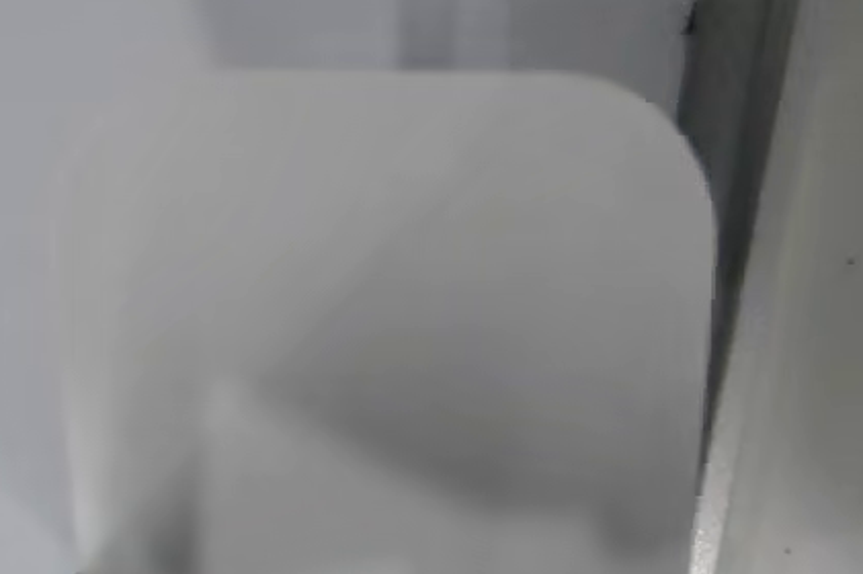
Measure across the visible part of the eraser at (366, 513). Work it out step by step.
True size ≈ 6.0 cm
Edges: (80, 513), (691, 513)
Apparent size = 691 − 80 = 611 px
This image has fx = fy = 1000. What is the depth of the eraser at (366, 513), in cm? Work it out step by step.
Depth = focal length × true size / apparent size = 1000 × 6.0 / 611 = 9.8 cm
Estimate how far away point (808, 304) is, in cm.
16.9
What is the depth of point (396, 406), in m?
0.096
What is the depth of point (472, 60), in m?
0.156
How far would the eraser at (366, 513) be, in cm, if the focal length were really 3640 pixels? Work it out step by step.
Depth = focal length × true size / apparent size = 3640 × 6.0 / 611 = 35.7 cm
